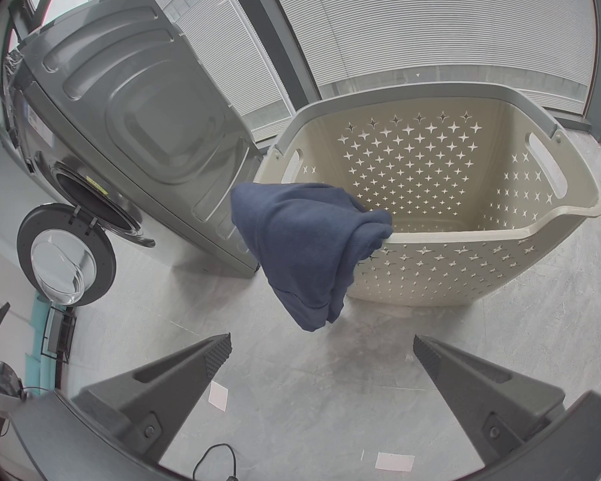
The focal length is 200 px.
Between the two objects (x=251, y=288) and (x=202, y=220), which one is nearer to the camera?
(x=202, y=220)

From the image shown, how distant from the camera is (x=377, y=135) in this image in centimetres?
30.7

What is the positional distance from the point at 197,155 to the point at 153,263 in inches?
35.78

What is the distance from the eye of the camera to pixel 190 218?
0.404 metres

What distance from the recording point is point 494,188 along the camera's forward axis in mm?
255

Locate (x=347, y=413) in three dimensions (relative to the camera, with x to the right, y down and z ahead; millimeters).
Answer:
(92, 369, 323)

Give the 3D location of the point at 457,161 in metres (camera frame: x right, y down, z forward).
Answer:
(0.294, -0.151, 0.284)

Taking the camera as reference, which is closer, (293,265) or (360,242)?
(360,242)

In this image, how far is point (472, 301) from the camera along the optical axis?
29.4 centimetres

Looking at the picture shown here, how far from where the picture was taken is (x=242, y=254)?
554 millimetres

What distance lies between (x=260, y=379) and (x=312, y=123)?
1.942ft

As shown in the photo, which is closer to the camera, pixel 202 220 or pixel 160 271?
pixel 202 220

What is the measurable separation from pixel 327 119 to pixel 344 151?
7.5 cm

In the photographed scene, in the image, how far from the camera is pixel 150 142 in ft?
1.006

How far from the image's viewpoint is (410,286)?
0.270 metres

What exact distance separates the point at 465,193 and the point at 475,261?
272mm

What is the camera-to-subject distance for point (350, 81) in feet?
2.188

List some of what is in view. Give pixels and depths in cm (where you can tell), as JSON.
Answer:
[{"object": "cream laundry basket", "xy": [481, 176], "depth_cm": 27.4}, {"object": "grey washing machine", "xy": [137, 124]}, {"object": "cable", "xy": [235, 467]}, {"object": "dark blue cloth", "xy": [306, 244], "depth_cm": 14.5}]
